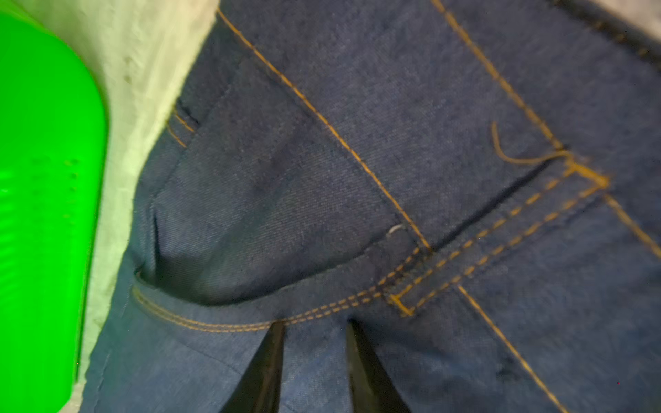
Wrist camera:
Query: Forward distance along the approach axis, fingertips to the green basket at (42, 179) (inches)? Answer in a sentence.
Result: Along the gripper's pointing direction, the green basket at (42, 179) lies ahead of the fingertips by 1.3 inches.
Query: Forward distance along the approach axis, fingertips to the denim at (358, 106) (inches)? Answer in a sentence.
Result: Along the gripper's pointing direction, the denim at (358, 106) lies ahead of the fingertips by 0.8 inches.
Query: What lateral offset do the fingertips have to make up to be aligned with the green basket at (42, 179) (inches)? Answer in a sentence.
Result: Relative to the jaws, the side-to-side position of the green basket at (42, 179) is 4.6 inches to the left.
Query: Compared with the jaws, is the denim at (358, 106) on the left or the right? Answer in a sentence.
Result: To reach the denim at (358, 106), the hand has to go right.
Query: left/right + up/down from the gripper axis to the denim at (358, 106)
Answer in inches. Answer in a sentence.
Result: The alignment correction needed for the denim at (358, 106) in gripper coordinates is 0.6 inches to the right and 3.1 inches up.
